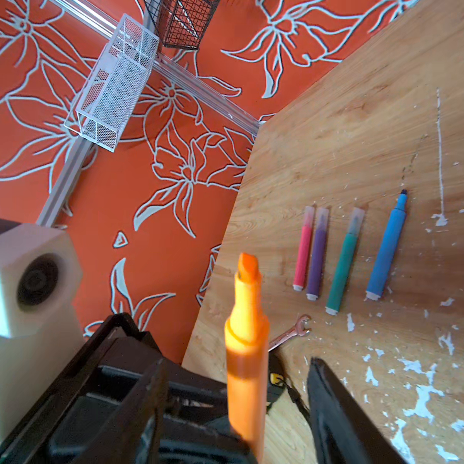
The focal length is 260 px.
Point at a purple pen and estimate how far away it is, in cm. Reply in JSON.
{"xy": [322, 213], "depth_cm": 40.7}
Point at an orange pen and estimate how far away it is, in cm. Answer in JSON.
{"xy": [248, 324], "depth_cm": 7.9}
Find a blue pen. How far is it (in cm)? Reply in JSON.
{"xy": [374, 290], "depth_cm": 28.1}
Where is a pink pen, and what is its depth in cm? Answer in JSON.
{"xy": [299, 279], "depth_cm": 39.4}
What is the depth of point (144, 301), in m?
0.70
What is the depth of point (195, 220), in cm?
78.0
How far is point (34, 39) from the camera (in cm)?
63.5
